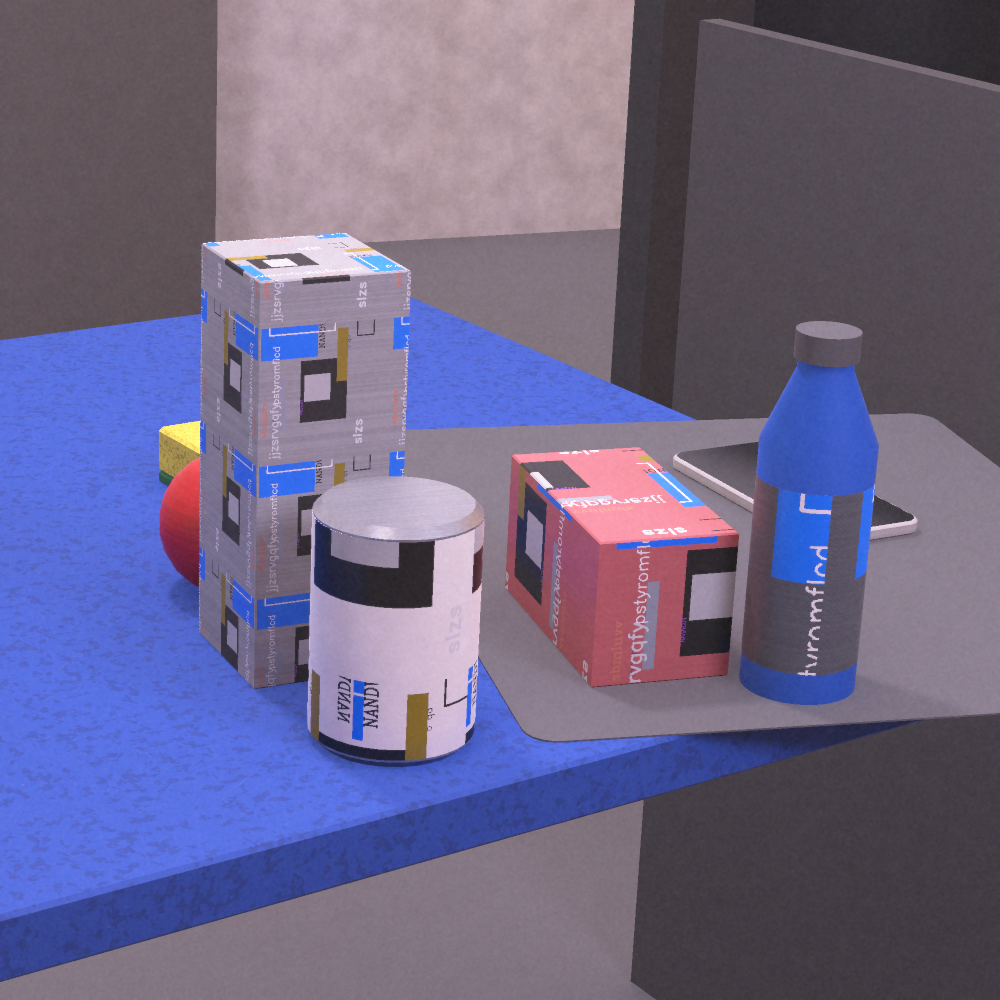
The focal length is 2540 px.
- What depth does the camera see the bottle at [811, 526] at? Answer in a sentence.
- The bottle at [811, 526] sits about 114.6 centimeters away.
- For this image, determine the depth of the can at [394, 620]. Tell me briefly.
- About 106.7 centimeters from the camera.
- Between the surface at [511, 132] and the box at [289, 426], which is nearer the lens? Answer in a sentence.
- The box at [289, 426] is the nearer one.
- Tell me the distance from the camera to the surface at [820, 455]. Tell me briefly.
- Roughly 113.6 centimeters.
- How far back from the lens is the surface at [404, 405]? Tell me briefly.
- Somewhere near 115.2 centimeters.
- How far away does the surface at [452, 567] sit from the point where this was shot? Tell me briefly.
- Looks like 106.9 centimeters.
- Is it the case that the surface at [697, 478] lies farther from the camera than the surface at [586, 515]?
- yes
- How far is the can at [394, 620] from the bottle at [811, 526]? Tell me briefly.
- Best guess: 20.5 centimeters.
